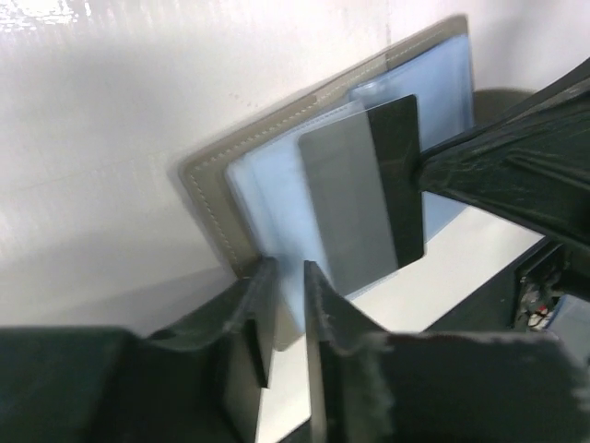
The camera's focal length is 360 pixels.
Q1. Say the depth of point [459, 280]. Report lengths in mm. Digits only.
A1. 264

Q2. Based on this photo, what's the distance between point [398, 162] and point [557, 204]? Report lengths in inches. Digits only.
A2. 2.6

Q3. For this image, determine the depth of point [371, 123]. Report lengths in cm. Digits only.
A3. 15.3

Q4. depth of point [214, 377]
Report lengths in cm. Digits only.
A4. 5.2

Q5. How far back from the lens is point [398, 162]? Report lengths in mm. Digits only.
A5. 165

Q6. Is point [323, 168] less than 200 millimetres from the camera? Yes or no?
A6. yes

